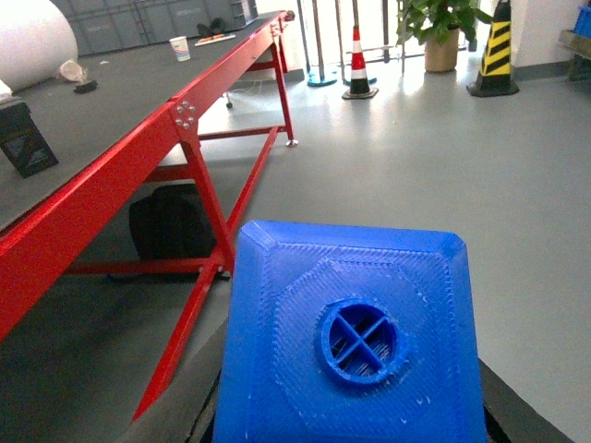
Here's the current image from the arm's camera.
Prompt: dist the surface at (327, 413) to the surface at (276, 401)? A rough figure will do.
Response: Approx. 1 cm.

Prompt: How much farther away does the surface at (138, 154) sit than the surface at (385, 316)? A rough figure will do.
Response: Approx. 81 cm.

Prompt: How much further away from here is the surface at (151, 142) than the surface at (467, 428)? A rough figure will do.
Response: Approx. 87 cm.

